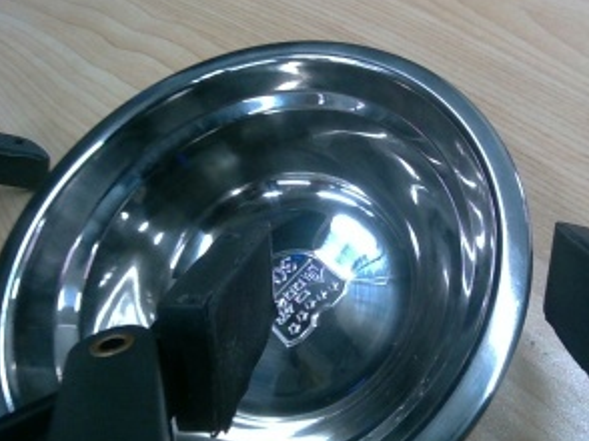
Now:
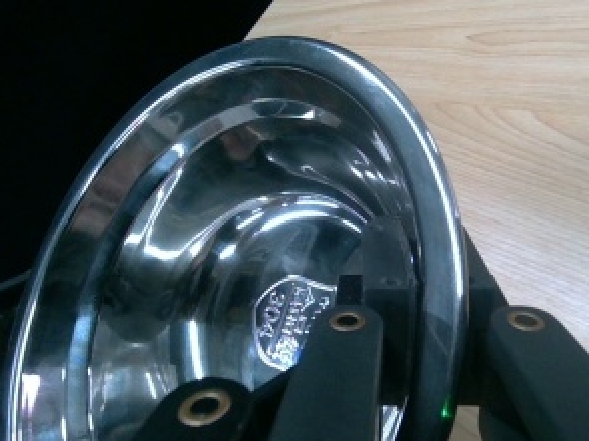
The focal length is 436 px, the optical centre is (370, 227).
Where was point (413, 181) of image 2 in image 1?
moved
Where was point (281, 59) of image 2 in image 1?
moved
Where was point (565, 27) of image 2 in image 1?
out of view
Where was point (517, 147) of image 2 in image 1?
out of view
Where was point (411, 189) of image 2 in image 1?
moved
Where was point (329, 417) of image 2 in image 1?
on the gripper
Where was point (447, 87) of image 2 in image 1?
out of view
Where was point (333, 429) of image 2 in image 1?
on the gripper
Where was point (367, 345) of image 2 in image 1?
on the gripper
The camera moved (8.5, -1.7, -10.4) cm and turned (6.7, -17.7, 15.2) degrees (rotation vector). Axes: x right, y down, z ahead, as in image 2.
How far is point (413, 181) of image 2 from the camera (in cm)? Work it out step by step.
Same point in image 1: it moved, so can't triangulate
Estimated depth: about 8.7 cm
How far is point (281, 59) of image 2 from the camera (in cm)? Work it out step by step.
Same point in image 1: it moved, so can't triangulate
Estimated depth: about 12.5 cm
